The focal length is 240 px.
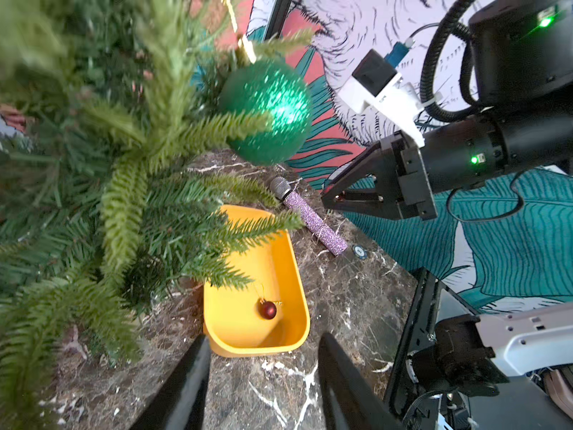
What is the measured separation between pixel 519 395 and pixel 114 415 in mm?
760

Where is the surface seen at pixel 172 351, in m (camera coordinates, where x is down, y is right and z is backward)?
(0.179, -0.161, -0.327)

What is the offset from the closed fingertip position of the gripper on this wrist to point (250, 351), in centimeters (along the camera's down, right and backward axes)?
(11.8, -3.8, -21.8)

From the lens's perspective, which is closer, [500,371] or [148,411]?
[148,411]

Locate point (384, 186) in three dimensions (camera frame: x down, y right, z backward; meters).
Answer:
(-0.025, 0.089, -0.231)

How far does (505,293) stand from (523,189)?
0.818 feet

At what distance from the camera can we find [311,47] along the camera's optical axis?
68.2 centimetres

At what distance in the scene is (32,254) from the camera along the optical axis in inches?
5.51

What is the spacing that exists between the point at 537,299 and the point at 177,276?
0.794m

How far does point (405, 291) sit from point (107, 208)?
0.675 meters

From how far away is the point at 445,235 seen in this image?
2.190ft

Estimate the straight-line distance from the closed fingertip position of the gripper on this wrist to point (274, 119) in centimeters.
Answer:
9.7

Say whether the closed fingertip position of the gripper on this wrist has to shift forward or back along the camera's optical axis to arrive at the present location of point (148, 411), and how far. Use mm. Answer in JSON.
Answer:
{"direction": "back", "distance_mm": 37}

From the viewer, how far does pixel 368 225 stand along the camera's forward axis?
774mm

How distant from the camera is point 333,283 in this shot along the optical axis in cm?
54.5

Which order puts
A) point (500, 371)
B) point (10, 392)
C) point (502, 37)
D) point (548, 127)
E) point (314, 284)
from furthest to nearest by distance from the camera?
point (314, 284) > point (500, 371) > point (548, 127) > point (502, 37) > point (10, 392)

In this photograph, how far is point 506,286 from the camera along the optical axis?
0.636m

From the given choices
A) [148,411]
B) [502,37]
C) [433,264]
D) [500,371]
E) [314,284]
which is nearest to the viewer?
[148,411]

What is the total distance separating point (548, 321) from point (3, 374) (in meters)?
0.514

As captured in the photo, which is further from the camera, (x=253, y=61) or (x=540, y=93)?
(x=540, y=93)

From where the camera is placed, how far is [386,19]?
56.9cm

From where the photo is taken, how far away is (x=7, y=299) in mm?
119

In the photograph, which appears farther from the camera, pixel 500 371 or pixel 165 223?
pixel 500 371

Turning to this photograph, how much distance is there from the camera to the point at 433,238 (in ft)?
2.251

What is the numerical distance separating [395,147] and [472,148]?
0.179 ft

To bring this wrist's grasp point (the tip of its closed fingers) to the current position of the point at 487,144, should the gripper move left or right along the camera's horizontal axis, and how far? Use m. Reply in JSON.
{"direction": "right", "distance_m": 0.165}

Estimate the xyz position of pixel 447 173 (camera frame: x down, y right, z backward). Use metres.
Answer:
(-0.033, 0.133, -0.216)
